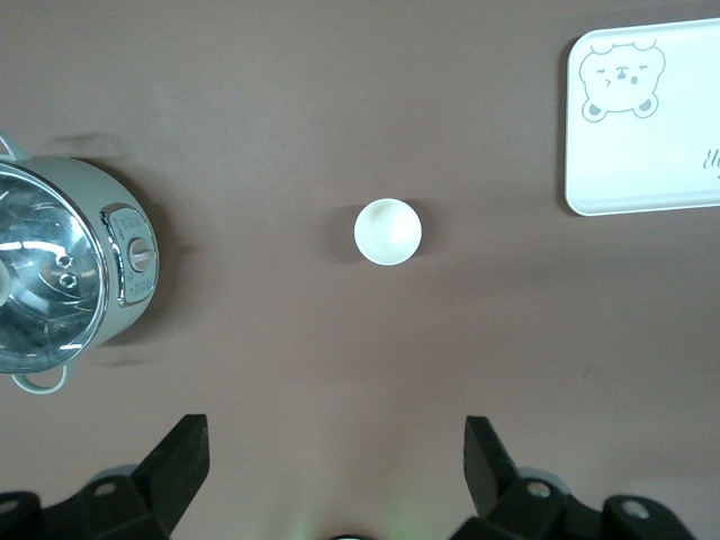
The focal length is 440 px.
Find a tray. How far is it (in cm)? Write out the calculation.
Location: (644, 83)
Edge pixels: (642, 26), (642, 210)
Size in pixels = 210 − 26 = 184 px
Physical size ≈ 22.1 cm
Distance = focal length × physical size / size in pixels = 440 × 22.1 / 184 = 52.8 cm
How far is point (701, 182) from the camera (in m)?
0.56
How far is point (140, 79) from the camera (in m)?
0.55
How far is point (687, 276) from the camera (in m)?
0.59
